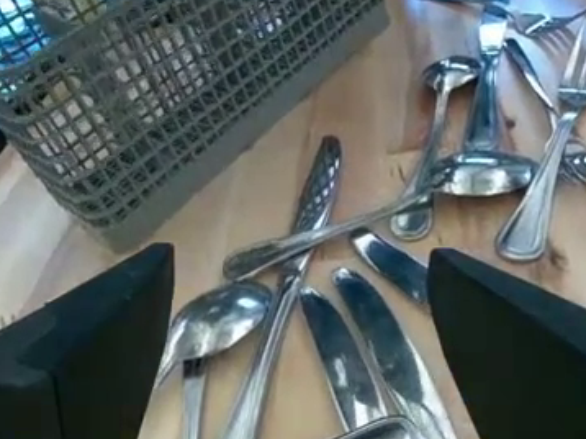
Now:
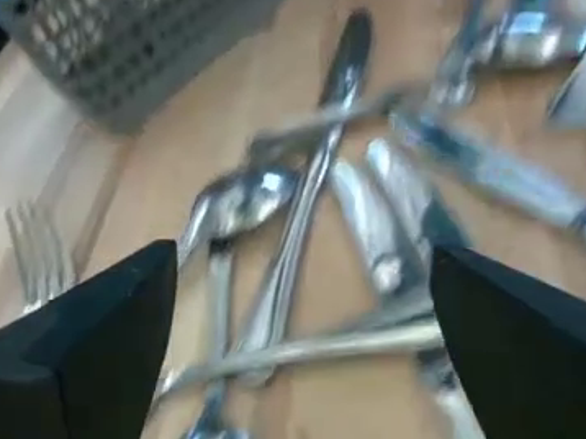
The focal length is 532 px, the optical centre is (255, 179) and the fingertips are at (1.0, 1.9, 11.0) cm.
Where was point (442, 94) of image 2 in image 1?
[404, 220]
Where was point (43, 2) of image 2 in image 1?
[43, 105]
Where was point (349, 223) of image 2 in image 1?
[316, 346]
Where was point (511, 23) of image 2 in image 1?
[463, 159]
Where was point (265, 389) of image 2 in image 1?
out of view
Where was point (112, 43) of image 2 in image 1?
[112, 159]
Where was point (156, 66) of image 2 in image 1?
[155, 182]
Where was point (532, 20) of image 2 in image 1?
[482, 157]
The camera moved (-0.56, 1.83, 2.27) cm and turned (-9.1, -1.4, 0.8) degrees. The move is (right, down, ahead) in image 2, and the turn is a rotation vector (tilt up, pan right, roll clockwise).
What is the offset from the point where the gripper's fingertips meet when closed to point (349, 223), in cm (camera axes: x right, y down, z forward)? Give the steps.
Same point in image 1: (316, 346)
Lens distortion: small
Without the rotation = (316, 346) rotated by (9.1, 1.4, -0.8) degrees = (328, 256)
Parallax in y = 256 - 223 = 33 px
Pixels from centre = 256 - 179 = 77 px
Depth = (focal length × move down - pixels from centre × move ahead) / parallax = (532 × 1.83 - 77 × 2.27) / 33 = (973.56 - 174.79) / 33 = 798.77 / 33 = 24.2 cm
Right of the camera = (x - centre x) × depth / focal length = (349 - 255) × 24.2 / 532 = 4.3 cm
Down from the camera = (y - centre y) × depth / focal length = (223 - 179) × 24.2 / 532 = 2.0 cm
From the fingertips = (right, down, depth) - fingertips = (4.3, 2.0, 24.2) - (1.0, 1.9, 11.0) = (3.3, 0.1, 13.2) cm
Would closing now pinch that exact spot? no
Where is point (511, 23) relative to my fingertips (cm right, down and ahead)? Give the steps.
Same point in image 1: (463, 159)
Lens distortion: small
Without the rotation = (463, 159) rotated by (9.1, 1.4, -0.8) degrees = (481, 69)
Parallax in y = 69 - 23 = 46 px
Pixels from centre = 69 - 179 = -110 px
Depth = (focal length × move down - pixels from centre × move ahead) / parallax = (532 × 1.83 - (-110) × 2.27) / 46 = (973.56 - (-249.7)) / 46 = 1223.26 / 46 = 26.6 cm
Right of the camera ≈ 12.9 cm
Down from the camera ≈ -7.8 cm
From the fingertips = (right, down, depth) - fingertips = (12.9, -7.8, 26.6) - (1.0, 1.9, 11.0) = (11.9, -9.7, 15.6) cm
Would closing now pinch that exact spot? no
